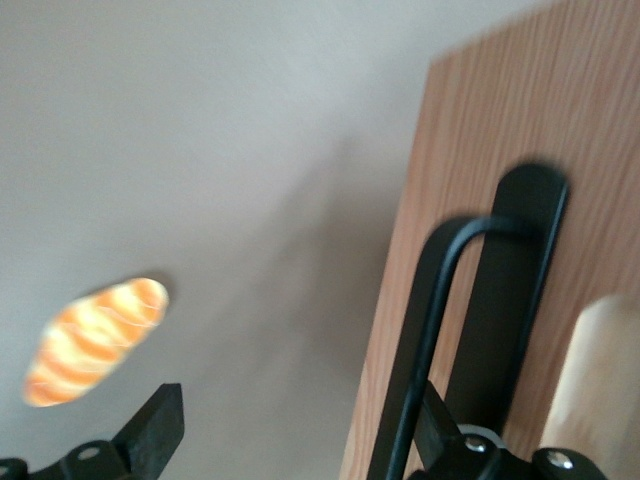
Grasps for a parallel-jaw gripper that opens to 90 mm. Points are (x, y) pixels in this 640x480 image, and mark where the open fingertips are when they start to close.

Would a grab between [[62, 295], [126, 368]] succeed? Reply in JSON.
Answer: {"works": true}

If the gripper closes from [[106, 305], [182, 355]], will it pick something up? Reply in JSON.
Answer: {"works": false, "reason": "finger_hits_object"}

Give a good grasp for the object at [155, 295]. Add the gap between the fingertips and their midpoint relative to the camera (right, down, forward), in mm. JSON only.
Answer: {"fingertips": [[53, 301], [134, 358]], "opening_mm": 84, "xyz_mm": [-201, 75, 341]}

